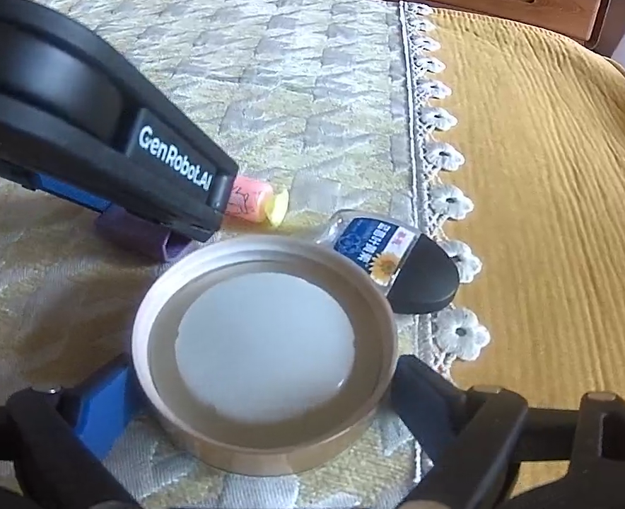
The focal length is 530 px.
quick check: the round metal lid located at (269,456) or the block located at (141,239) closer to cam?
Answer: The round metal lid, I think.
Estimate the distance between the camera and the point at (128,371). Round it.
Answer: Somewhere near 0.12 m.
The point at (174,131) closer than the point at (618,384)?
Answer: yes
How much further from the lens than the point at (505,328) is the point at (503,204)? Round it.
Answer: The point at (503,204) is farther by 0.05 m.
The point at (383,275) and the point at (159,110): which one is nearer to the camera?
Answer: That would be the point at (159,110).
distance the point at (383,275) and the round metal lid located at (269,456)
Round it.
Answer: Just about 0.08 m.
